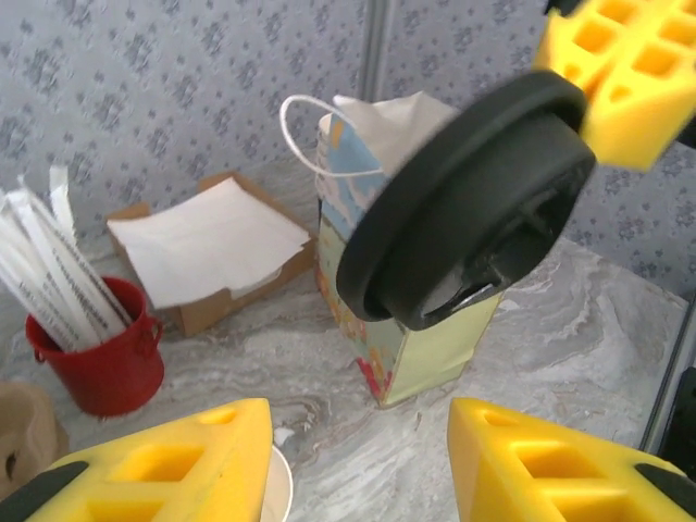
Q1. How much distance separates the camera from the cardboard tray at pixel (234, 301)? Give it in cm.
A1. 53.6

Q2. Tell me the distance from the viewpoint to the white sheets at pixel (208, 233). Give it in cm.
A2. 59.6

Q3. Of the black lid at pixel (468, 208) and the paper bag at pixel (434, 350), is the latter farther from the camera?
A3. Yes

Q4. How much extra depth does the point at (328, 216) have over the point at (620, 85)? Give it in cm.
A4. 39.5

